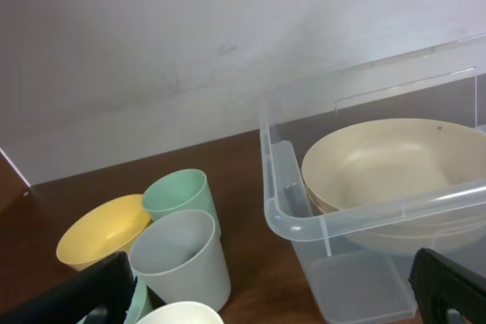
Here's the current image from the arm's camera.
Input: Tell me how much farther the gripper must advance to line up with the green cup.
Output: 23.8 cm
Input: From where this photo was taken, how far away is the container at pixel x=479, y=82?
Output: 39.0 cm
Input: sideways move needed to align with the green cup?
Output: 11.9 cm to the left
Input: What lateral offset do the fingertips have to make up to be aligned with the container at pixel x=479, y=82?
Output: 27.5 cm to the right
